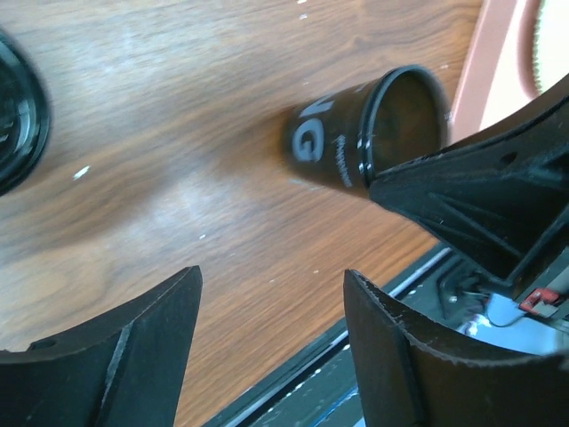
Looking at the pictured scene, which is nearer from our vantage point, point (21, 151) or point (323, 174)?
point (21, 151)

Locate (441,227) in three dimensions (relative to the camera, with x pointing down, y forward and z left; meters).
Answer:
(0.006, 0.177, -0.078)

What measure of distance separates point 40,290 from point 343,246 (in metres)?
0.246

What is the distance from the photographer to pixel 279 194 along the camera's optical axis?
11.28 inches

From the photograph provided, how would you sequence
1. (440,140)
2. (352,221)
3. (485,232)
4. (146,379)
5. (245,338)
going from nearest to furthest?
1. (146,379)
2. (485,232)
3. (440,140)
4. (245,338)
5. (352,221)

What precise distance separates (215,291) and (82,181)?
0.404 feet

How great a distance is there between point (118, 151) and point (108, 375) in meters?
0.173

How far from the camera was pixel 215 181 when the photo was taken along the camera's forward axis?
0.827 ft

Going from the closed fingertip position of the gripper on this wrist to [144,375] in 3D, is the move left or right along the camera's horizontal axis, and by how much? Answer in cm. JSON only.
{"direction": "left", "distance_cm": 2.9}

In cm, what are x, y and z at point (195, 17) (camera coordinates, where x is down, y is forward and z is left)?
(-12.8, 22.0, 6.1)

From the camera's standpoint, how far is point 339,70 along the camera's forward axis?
29.4 cm

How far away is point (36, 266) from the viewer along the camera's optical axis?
20.0 centimetres

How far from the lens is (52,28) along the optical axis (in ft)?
0.595

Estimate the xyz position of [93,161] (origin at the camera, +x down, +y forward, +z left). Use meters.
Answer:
(-0.033, 0.205, 0.117)

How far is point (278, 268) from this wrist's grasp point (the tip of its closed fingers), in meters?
0.156

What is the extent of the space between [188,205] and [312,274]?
139mm

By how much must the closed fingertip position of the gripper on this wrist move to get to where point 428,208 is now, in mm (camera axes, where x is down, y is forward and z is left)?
(-28, 26, -77)

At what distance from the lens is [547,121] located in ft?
0.381

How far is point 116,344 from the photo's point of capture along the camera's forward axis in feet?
0.242

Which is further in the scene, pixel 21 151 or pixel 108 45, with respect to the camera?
pixel 108 45

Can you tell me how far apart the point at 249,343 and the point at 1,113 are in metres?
0.235

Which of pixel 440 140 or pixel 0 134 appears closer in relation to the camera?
pixel 0 134

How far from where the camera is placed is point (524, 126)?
0.130 metres

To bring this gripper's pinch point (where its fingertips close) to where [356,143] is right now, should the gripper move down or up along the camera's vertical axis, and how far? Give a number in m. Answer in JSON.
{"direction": "up", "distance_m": 0.065}

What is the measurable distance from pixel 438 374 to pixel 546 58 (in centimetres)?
54.0

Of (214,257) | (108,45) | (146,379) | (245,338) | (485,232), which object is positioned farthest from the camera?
(245,338)

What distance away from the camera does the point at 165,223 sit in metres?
0.238
